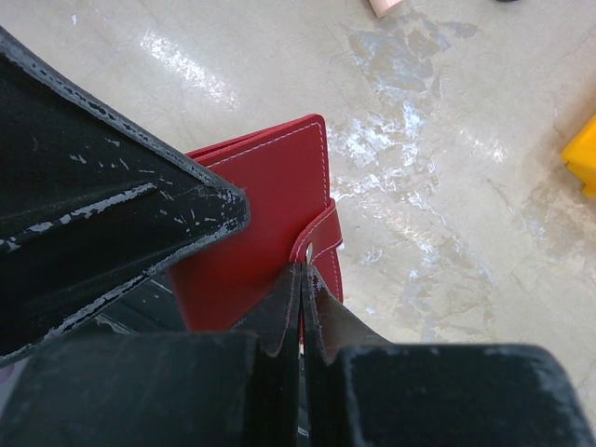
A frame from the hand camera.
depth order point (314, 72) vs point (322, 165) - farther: Point (314, 72)
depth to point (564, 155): 32 cm
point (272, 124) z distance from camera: 32 cm
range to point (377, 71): 32 cm
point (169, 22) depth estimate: 30 cm
